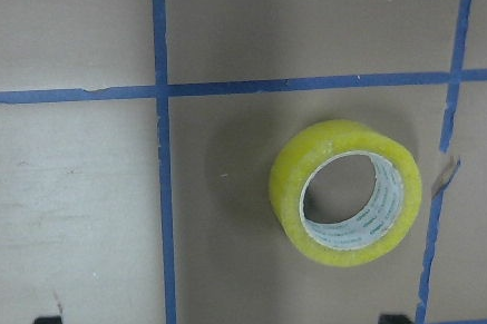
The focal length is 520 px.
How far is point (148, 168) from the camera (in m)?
0.435
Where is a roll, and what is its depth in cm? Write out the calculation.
Position in the image: (357, 239)
Edges: (275, 159), (409, 229)
Size in the image = √((409 - 275)² + (229 - 159)²) = 151 px
Actual size ≈ 11.9 cm
Distance from the camera = focal length × actual size / size in the image = 520 × 11.9 / 151 = 41.0 cm
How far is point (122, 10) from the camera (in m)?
0.392
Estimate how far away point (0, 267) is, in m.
0.458
